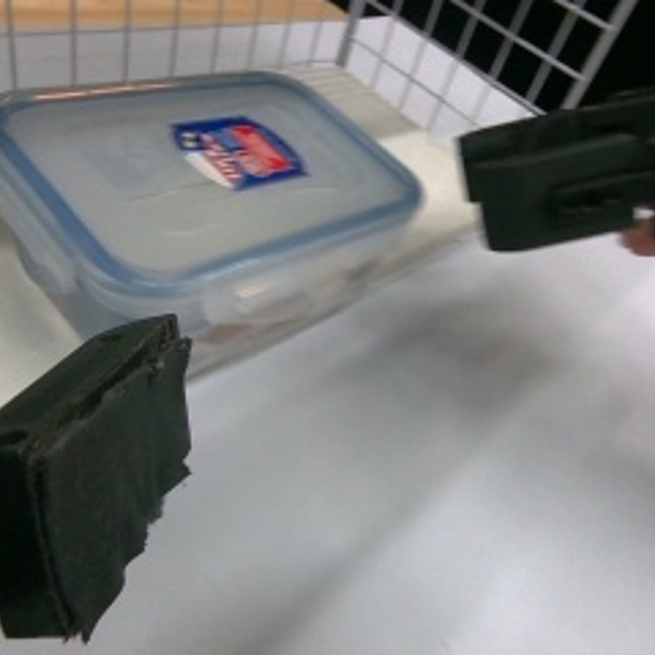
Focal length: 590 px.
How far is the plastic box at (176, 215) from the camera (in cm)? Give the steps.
True size ≈ 12.5 cm
Edge pixels: (14, 230), (419, 193)
Apparent size = sqrt((419 - 14)^2 + (230 - 193)^2) = 407 px
Distance = focal length * true size / apparent size = 590 * 12.5 / 407 = 18.1 cm
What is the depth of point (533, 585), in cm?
19.8
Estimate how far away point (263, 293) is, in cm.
17.1
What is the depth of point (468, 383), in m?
0.253
